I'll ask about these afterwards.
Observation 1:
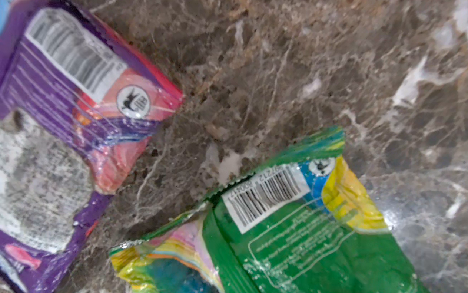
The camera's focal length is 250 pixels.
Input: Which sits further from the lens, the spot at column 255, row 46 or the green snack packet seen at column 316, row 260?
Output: The spot at column 255, row 46.
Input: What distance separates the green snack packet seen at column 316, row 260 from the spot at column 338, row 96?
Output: 2.6 inches.
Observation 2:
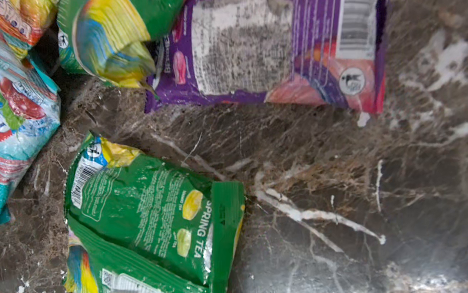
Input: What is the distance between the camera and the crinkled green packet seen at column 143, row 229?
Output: 6.7 inches.
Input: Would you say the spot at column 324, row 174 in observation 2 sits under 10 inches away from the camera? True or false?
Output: True.
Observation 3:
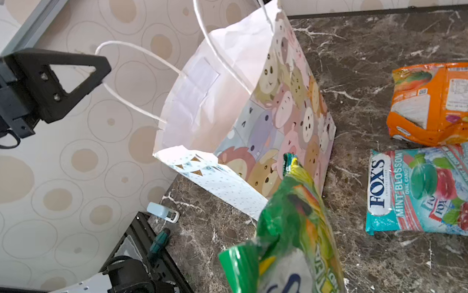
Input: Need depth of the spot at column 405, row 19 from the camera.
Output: 20.5 inches.
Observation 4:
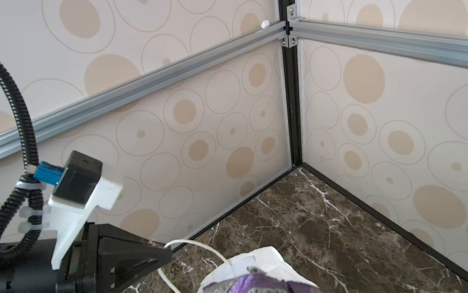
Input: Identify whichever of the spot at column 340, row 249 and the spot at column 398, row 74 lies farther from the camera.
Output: The spot at column 340, row 249.
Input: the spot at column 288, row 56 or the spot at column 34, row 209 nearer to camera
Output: The spot at column 34, row 209.
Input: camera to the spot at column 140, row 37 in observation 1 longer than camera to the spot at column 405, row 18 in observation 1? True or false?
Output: True.
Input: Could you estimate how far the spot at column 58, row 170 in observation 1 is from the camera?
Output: 4.2 inches.
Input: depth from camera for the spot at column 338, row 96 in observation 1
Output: 4.4 inches.
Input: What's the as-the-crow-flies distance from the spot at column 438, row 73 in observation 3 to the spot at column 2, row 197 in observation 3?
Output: 35.2 inches.
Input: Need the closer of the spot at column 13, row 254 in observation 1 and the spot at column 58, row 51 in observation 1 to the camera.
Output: The spot at column 58, row 51 in observation 1.
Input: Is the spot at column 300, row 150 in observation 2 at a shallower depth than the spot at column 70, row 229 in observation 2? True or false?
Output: True.
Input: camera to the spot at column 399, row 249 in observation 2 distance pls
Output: 5.1 inches.
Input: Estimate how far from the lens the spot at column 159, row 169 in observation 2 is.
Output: 6.8 inches.
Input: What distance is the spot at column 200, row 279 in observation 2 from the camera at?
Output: 5.9 inches.
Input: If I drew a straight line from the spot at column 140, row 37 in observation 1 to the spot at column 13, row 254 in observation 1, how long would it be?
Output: 4.7 inches.
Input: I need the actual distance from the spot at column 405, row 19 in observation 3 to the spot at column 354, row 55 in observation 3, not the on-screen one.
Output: 4.4 inches.
